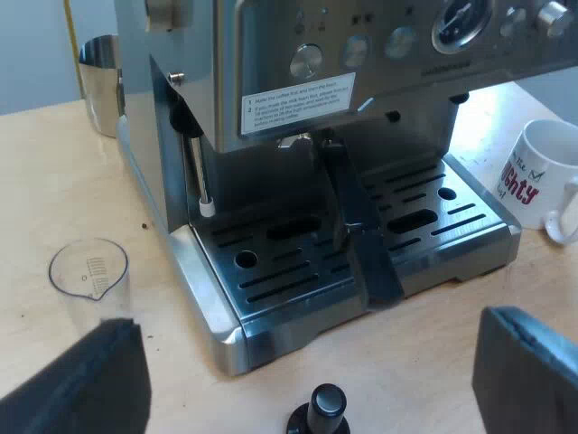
Q1. Quick one: depth of the point at (372, 414)?
1: 44.7 cm 2: 27.0 cm
A1. 1

Q2. From the camera, how far is the point at (412, 301)?
1: 22.3 cm 2: 14.5 cm 3: 34.3 cm 4: 52.8 cm
A2. 4

Q3. For this image, determine the depth of the point at (228, 40).
1: 25.6 cm 2: 48.0 cm
A3. 1

Q4. I wonder if the point at (13, 168) is further away from the camera than the point at (307, 167).
1: No 2: Yes
A4. 2

Q5. Could you estimate how far the point at (273, 181) is from the camera?
1: 49.8 cm 2: 72.8 cm 3: 155.8 cm 4: 106.5 cm
A5. 1

Q6. camera to the point at (224, 392) distance pls
1: 44.7 cm 2: 27.3 cm
A6. 1

